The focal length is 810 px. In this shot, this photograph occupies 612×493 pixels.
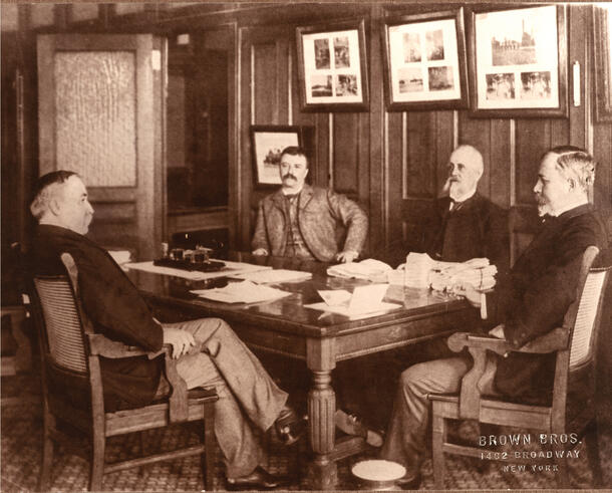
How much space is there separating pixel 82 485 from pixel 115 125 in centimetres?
282

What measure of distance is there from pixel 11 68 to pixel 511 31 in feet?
12.0

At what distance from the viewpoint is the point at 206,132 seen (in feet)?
23.6

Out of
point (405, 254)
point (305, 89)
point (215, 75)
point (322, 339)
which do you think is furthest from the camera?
point (215, 75)

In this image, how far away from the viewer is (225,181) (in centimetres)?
735

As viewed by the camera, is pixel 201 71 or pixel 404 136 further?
pixel 201 71

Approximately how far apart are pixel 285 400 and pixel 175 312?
602mm

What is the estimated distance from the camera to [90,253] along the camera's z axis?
2.75m

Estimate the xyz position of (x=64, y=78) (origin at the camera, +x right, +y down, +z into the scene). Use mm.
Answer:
(-1567, -1088, 5289)

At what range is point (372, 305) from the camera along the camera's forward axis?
2.86 m

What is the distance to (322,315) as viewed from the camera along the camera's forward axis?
9.16 feet

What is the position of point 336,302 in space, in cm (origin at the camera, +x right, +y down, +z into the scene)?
(11, 20, 296)

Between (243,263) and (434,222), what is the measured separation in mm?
1029

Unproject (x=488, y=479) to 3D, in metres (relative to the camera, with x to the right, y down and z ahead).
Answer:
(0.68, 0.86, 3.02)

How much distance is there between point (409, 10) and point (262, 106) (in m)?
1.33

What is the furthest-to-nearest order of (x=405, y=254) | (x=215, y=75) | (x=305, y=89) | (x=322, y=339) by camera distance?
1. (x=215, y=75)
2. (x=305, y=89)
3. (x=405, y=254)
4. (x=322, y=339)

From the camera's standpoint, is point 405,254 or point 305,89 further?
point 305,89

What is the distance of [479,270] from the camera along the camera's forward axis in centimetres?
339

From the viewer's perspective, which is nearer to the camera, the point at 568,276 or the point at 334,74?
the point at 568,276

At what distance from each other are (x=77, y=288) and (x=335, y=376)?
144 cm

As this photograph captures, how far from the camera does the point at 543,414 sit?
107 inches

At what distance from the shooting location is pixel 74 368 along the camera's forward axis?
2.83 meters

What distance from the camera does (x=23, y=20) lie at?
5.78m
